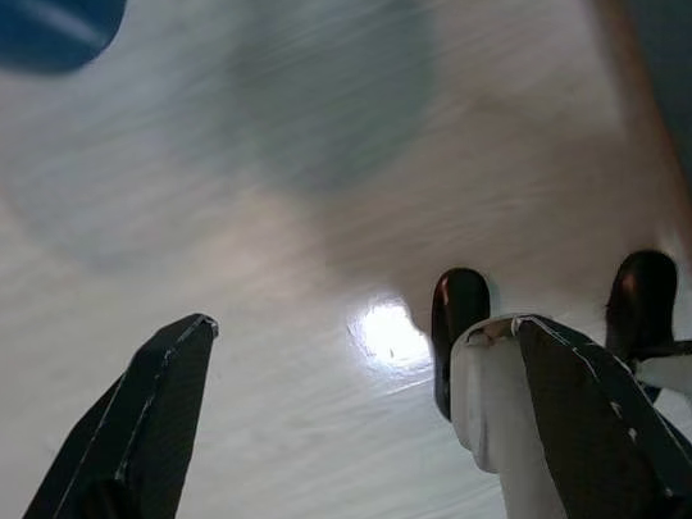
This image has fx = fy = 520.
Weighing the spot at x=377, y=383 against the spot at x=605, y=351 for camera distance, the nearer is the spot at x=605, y=351.
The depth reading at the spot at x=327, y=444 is 69 centimetres.
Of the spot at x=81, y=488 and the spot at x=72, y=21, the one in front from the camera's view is the spot at x=81, y=488.
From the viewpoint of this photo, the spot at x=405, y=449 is 68 centimetres away.
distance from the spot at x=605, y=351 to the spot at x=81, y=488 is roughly 8 centimetres
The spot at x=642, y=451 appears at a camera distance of 7 centimetres.
